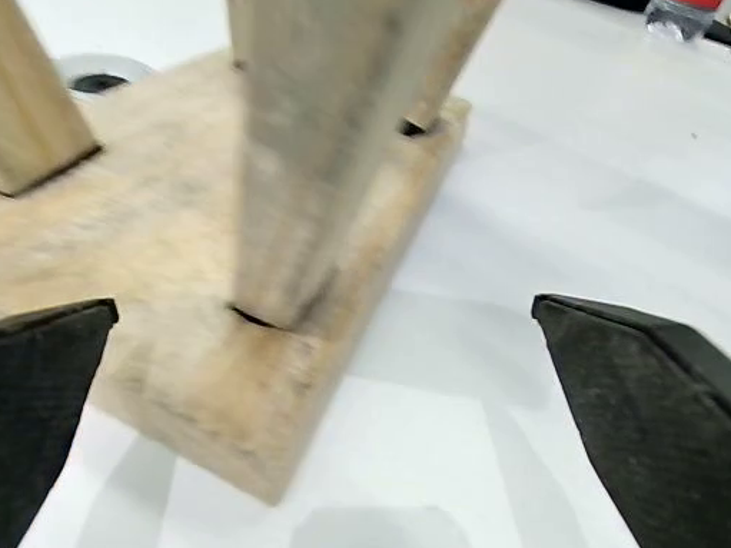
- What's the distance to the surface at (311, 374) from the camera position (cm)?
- That's 11.3 centimetres.
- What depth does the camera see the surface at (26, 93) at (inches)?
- It's roughly 5.3 inches from the lens.
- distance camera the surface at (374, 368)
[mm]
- About 147 millimetres.
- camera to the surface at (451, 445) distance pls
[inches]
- 5.2 inches from the camera.
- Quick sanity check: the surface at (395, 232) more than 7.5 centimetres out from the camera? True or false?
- true
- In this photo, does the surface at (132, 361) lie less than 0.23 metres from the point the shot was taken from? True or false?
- true
